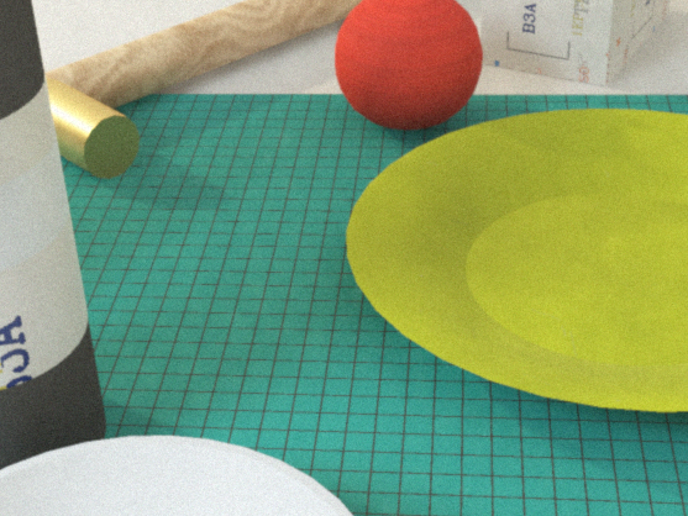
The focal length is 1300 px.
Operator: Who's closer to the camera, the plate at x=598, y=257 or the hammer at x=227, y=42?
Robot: The plate
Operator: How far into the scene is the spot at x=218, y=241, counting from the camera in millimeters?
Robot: 481 mm
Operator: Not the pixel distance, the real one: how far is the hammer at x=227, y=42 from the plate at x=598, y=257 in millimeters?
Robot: 223 mm
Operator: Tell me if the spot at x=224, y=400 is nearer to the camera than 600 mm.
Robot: Yes
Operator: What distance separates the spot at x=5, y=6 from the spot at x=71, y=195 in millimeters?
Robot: 214 mm
